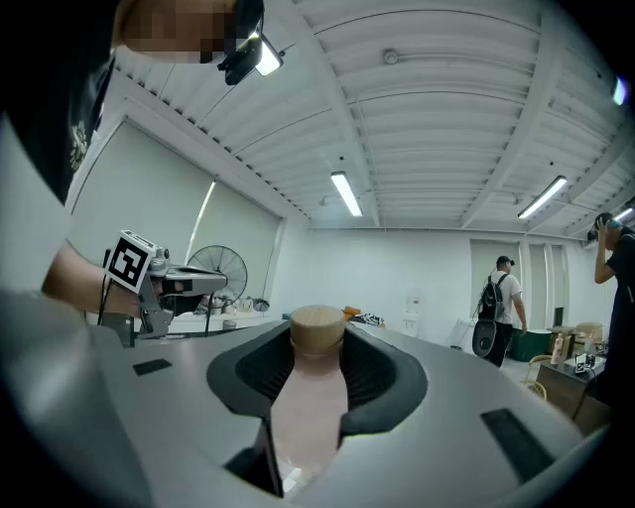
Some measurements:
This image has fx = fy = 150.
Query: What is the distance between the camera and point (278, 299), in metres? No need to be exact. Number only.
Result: 3.5
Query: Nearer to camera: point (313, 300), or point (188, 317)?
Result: point (188, 317)
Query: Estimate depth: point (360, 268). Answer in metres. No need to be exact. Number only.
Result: 3.6
